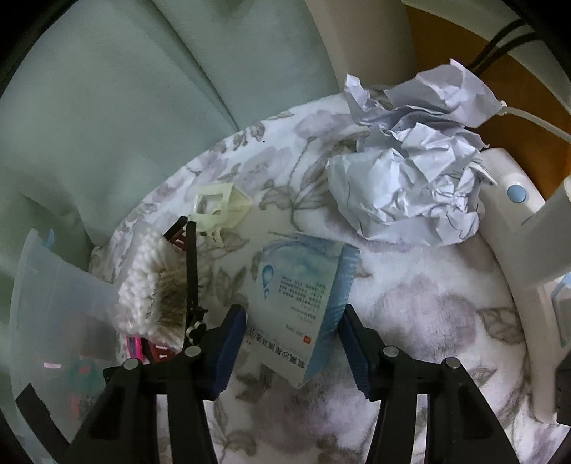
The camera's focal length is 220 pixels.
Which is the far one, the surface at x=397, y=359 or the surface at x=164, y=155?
the surface at x=164, y=155
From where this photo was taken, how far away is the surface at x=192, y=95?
14.0 cm
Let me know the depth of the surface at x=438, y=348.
10.9 cm
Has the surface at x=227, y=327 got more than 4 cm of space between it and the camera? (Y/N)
Y
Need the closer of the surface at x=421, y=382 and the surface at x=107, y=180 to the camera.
the surface at x=421, y=382
